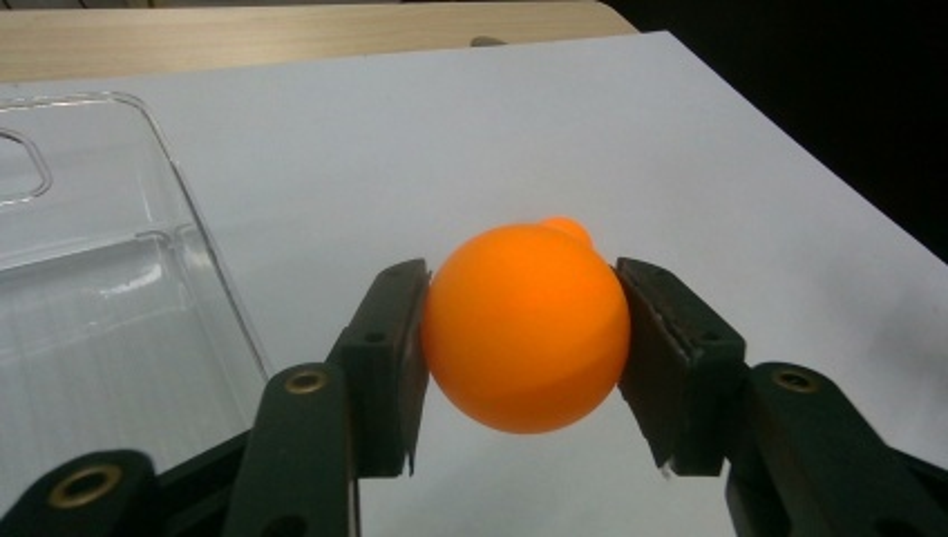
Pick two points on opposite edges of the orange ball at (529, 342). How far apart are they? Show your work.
True size ≈ 3.2 cm
Edge pixels: (493, 232), (557, 425)
Size in the image = sqrt((557 - 493)^2 + (425 - 232)^2) = 203 px
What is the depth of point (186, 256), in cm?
22.8
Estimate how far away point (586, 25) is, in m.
0.57
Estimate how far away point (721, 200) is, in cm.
40.1
